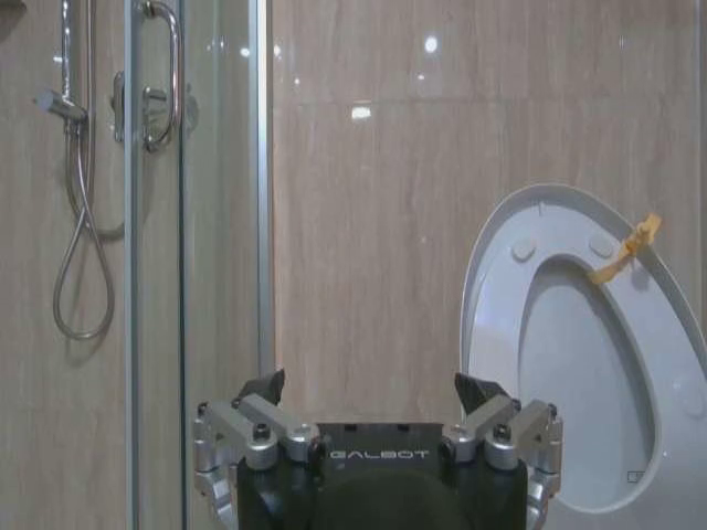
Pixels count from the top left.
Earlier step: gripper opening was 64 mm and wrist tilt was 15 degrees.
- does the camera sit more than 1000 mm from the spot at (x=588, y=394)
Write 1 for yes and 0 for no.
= 0
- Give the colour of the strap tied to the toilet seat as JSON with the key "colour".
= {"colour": "yellow"}
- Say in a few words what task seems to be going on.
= Handling a toilet seat
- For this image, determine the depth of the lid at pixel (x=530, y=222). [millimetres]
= 664
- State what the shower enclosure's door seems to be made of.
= The shower door seems to be made of clear glass.
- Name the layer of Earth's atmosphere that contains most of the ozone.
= The stratosphere
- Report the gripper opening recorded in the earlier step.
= The gripper opening was 64 mm.
